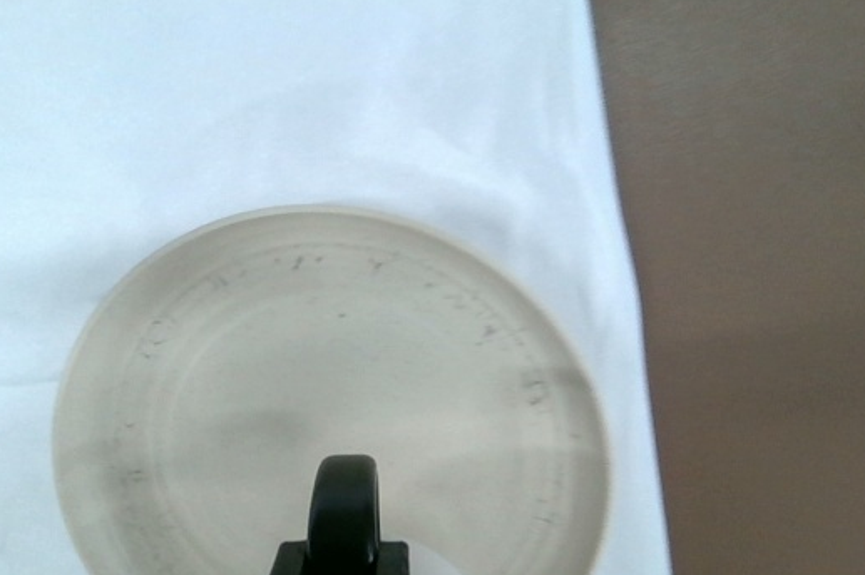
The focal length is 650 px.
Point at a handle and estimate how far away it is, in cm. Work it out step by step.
Position in the image: (343, 540)
Edge pixels: (306, 557), (376, 562)
Size in pixels = sqrt((376 - 306)^2 + (562 - 557)^2) = 70 px
Real size: about 1.6 cm
Depth = focal length * real size / size in pixels = 650 * 1.6 / 70 = 14.9 cm
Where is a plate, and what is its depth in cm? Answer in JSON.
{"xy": [332, 390], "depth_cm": 27.1}
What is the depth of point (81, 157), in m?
0.26
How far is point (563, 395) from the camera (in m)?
0.26
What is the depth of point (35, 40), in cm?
24.8
